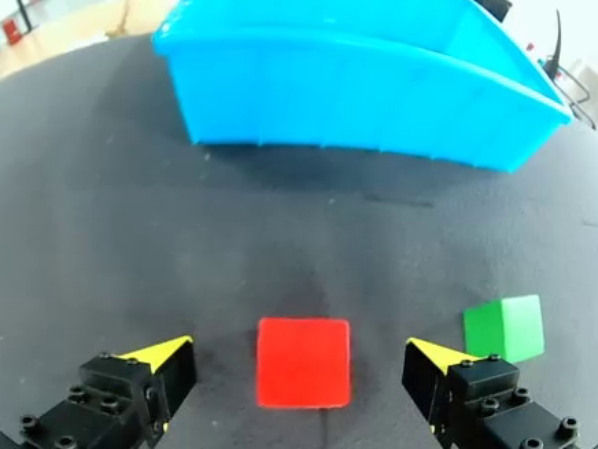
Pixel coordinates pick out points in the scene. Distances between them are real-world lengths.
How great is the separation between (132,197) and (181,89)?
61mm

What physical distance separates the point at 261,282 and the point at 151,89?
159 millimetres

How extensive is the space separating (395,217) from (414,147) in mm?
47

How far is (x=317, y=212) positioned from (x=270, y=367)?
0.079m

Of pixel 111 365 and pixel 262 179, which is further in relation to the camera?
pixel 262 179

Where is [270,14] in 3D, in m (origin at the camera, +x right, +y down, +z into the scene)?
(-0.025, -0.186, 0.207)

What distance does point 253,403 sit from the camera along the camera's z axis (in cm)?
10.0

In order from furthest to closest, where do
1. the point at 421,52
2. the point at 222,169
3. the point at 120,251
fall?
the point at 222,169 > the point at 120,251 > the point at 421,52

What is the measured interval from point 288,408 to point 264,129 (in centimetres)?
13.3

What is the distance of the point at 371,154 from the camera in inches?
6.28

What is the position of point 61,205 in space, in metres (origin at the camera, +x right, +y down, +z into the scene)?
(-0.138, -0.013, 0.126)

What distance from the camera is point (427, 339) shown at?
0.118m

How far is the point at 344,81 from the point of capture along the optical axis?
115mm

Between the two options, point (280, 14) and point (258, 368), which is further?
point (280, 14)

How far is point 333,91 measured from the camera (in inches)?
4.73

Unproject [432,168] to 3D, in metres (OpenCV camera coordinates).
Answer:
(0.081, -0.035, 0.161)

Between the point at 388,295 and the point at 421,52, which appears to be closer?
the point at 421,52

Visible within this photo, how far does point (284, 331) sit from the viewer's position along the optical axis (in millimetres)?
88

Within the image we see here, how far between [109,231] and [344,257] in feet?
0.388

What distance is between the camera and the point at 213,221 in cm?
13.2

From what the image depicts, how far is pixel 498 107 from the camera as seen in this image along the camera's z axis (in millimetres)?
117

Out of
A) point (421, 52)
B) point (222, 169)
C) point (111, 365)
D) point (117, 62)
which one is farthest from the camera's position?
point (117, 62)

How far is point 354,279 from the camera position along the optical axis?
0.127 metres
